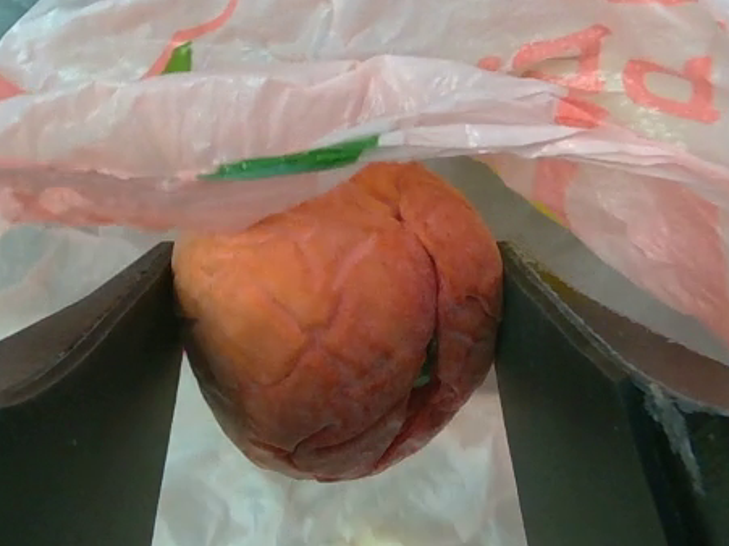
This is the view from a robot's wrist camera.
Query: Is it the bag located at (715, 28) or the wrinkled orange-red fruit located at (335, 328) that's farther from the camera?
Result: Between the bag located at (715, 28) and the wrinkled orange-red fruit located at (335, 328), the one lying at greater depth is the bag.
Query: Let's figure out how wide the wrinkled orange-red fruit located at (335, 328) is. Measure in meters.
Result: Width-wise, the wrinkled orange-red fruit located at (335, 328) comes in at 0.056 m.
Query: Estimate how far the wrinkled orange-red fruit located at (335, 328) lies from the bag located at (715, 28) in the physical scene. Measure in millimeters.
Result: The distance separating the bag located at (715, 28) and the wrinkled orange-red fruit located at (335, 328) is roughly 128 mm.
